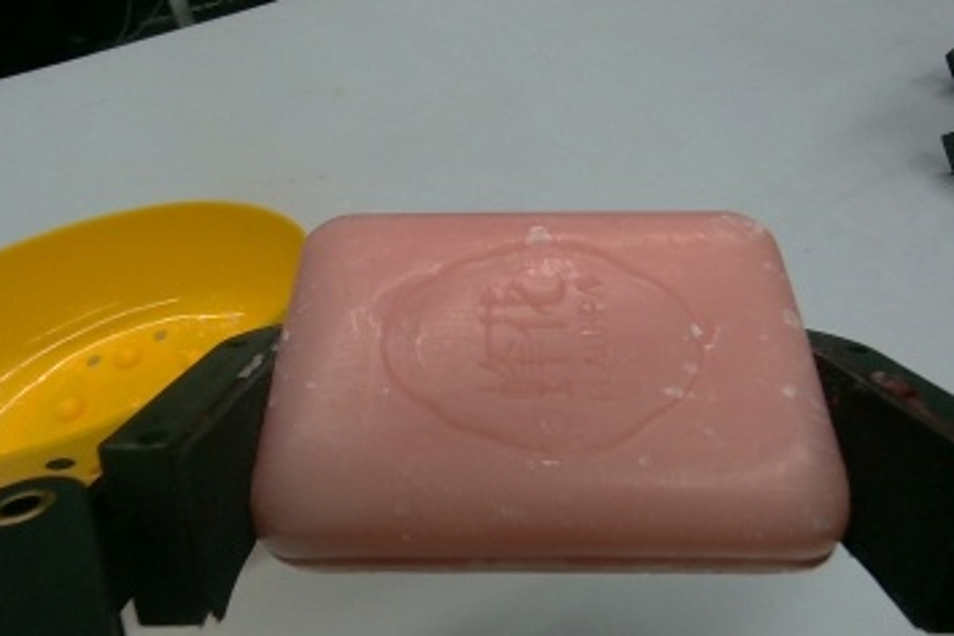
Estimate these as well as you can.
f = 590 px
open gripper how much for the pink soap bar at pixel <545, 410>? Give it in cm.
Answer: 4.9 centimetres
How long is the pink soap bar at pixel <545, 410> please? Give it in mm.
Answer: 72 millimetres
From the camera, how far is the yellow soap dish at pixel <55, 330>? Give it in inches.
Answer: 7.4 inches
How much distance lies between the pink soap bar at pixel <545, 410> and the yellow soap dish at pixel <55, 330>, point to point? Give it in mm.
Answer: 186 millimetres
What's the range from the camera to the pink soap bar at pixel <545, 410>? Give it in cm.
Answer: 7.4 centimetres
